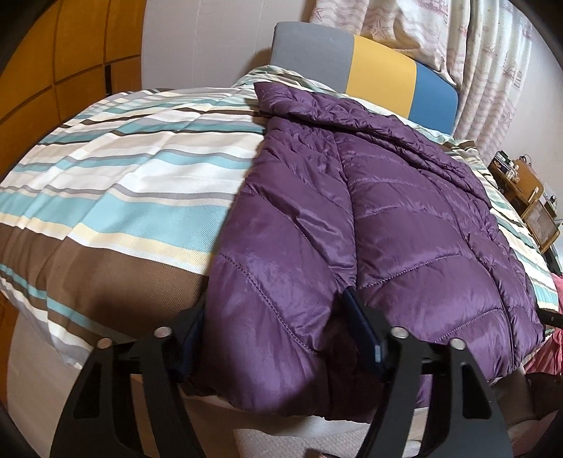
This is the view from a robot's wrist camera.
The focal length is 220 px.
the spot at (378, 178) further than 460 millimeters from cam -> Nope.
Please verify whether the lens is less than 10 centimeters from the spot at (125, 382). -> Yep.
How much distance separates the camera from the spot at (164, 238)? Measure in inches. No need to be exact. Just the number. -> 5
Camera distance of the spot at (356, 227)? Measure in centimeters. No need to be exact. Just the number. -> 15
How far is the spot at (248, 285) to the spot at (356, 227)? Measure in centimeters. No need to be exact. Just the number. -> 9
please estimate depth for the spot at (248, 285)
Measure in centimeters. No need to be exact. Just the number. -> 10
